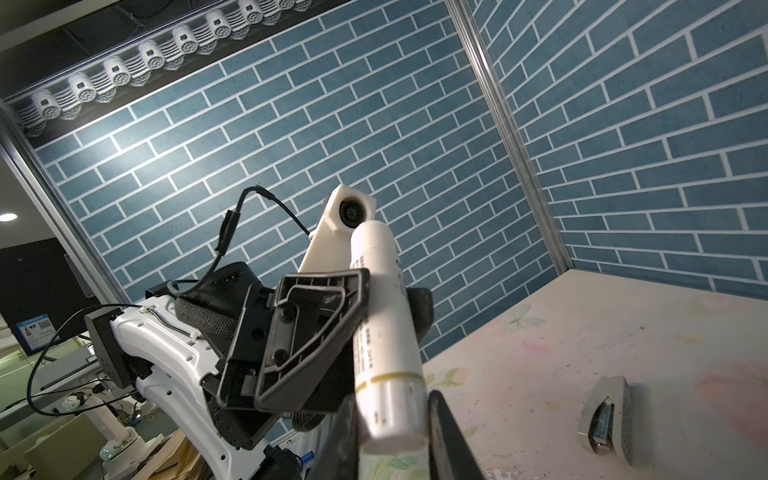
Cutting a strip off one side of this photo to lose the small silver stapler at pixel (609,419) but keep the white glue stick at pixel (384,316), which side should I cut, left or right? Right.
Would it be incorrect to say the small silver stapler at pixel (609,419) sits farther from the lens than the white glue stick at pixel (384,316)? No.
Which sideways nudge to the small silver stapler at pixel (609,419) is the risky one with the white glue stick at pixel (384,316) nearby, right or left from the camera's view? Left.
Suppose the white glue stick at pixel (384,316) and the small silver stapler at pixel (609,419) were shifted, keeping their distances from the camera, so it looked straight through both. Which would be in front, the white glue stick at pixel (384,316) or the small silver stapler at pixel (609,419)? The white glue stick.
